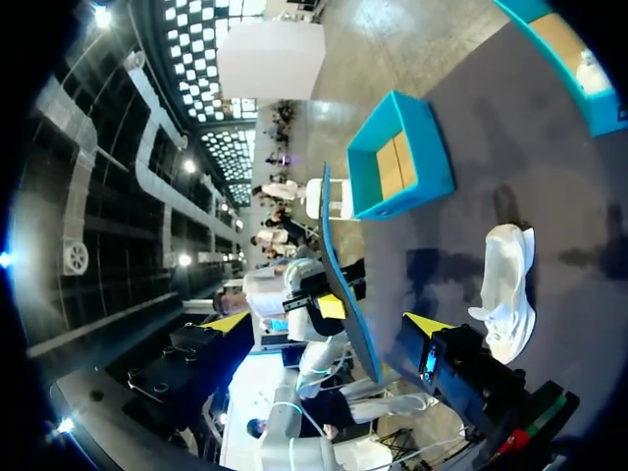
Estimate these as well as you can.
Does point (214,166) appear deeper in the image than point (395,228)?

yes

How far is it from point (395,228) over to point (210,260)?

775 cm

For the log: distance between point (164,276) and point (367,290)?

612 cm

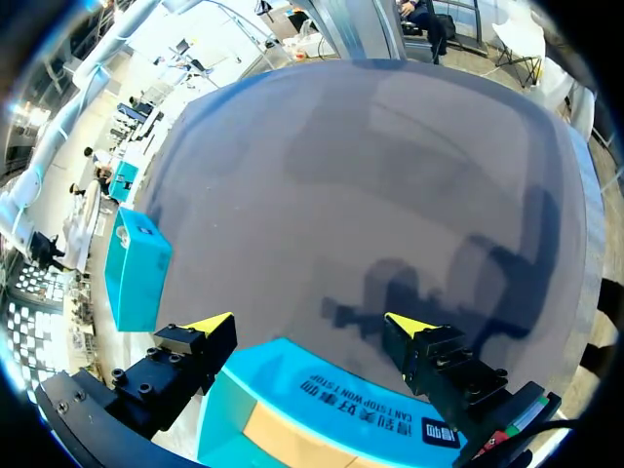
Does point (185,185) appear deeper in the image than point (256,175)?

yes

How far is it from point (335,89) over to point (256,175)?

27 cm

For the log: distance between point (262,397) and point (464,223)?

31 cm

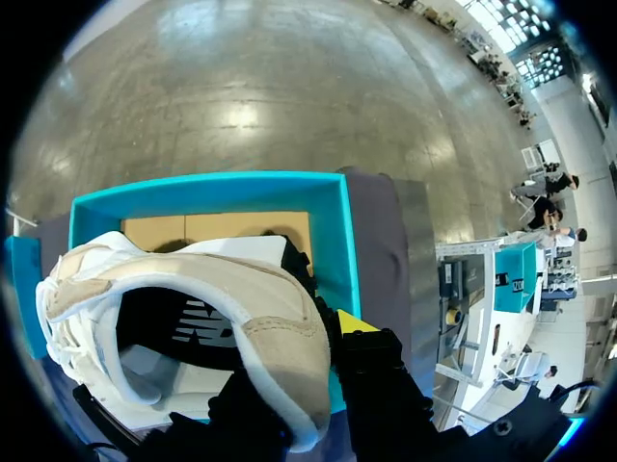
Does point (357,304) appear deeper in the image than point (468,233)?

no

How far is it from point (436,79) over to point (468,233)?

252 cm

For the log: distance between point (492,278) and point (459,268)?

22 cm

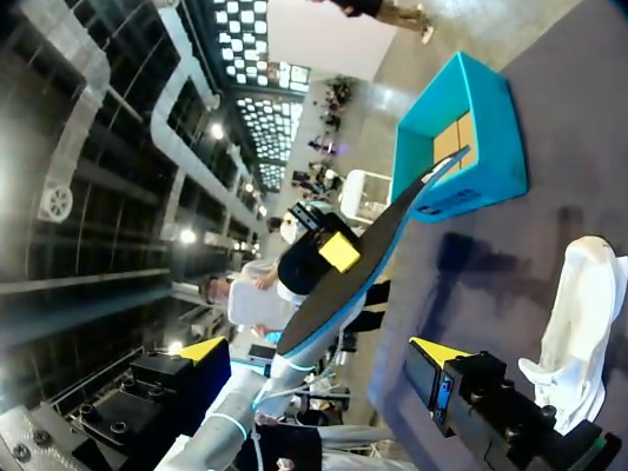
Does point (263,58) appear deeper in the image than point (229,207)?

no

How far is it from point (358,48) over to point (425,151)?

546 cm

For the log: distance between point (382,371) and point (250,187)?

769 cm

